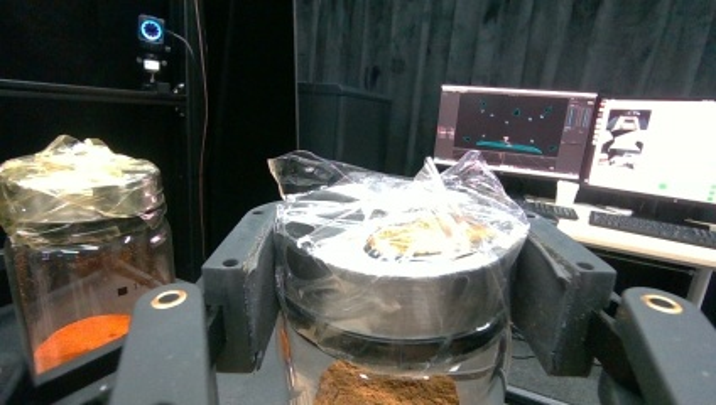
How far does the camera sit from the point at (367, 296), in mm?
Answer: The distance between the lens and the point at (367, 296) is 70mm.
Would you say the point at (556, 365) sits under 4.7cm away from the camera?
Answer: Nope.
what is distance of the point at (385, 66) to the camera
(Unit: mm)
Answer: Along the camera's viewing axis, the point at (385, 66) is 2020mm out.
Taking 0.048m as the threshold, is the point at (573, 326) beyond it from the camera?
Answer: Yep.
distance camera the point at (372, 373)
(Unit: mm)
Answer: In this image, the depth of the point at (372, 373) is roughly 74mm.
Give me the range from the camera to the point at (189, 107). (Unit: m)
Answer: From the lens, the point at (189, 107) is about 1.243m away.
